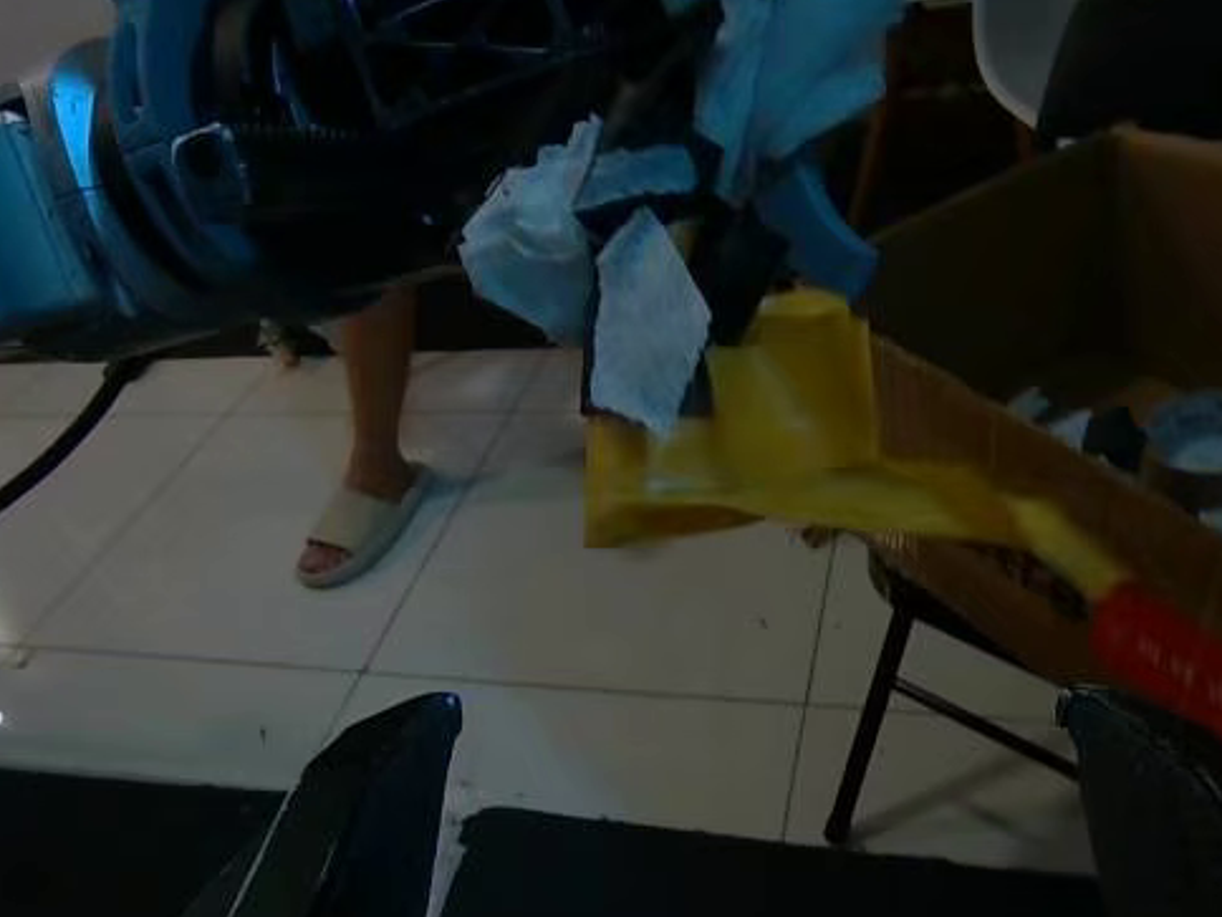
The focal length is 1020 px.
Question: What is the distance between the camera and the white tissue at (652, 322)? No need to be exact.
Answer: approx. 14 centimeters

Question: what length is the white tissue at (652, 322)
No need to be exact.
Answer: approx. 3 centimeters

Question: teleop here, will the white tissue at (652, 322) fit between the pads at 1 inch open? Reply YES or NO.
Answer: YES

